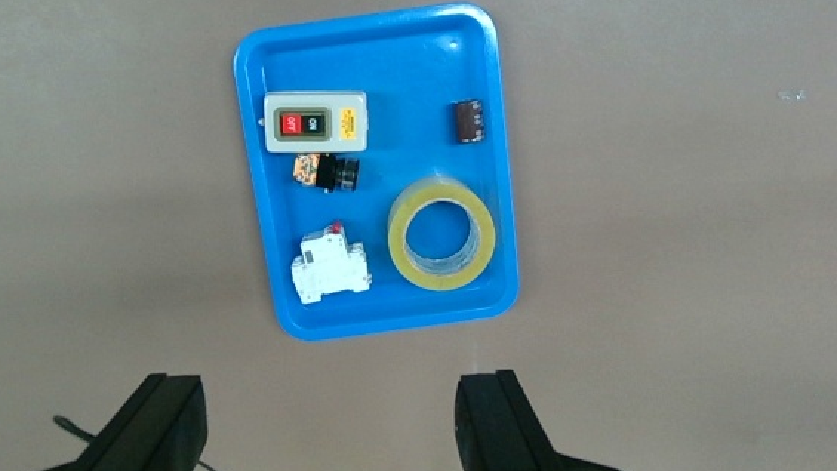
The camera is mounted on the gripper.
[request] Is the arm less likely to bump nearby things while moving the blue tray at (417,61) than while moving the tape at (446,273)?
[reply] no
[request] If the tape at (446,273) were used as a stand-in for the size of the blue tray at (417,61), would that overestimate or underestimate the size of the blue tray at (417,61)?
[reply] underestimate
